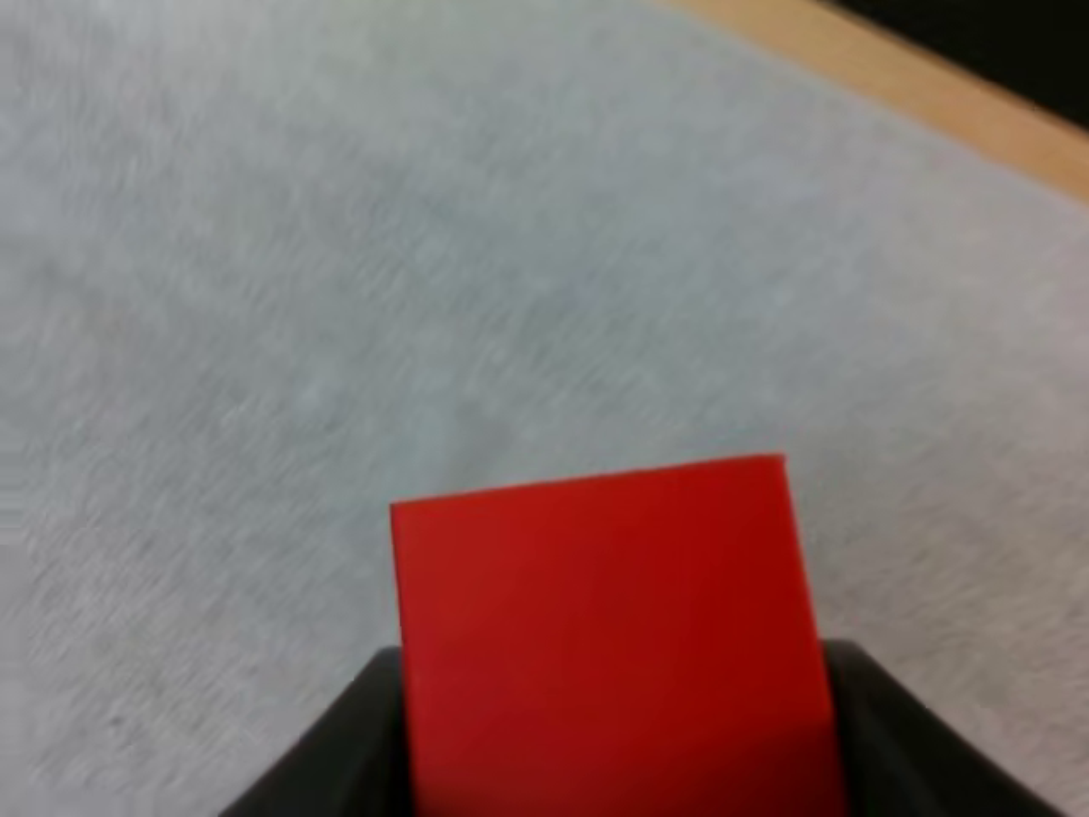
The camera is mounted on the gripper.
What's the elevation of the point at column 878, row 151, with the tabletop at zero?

~0.0 cm.

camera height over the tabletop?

~33.0 cm.

